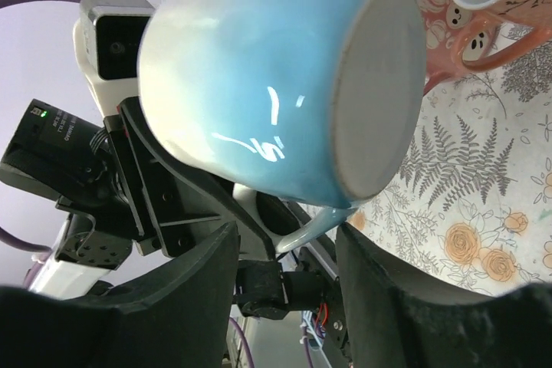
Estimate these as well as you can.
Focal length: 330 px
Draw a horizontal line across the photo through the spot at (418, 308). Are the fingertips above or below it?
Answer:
The fingertips appear above the spot at (418, 308) in the photo.
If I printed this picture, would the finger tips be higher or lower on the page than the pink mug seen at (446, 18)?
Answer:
The finger tips are lower in the picture.
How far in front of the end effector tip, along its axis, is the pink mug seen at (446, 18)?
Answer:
Around 0.209 meters forward.
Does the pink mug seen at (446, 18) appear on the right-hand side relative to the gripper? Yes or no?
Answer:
yes
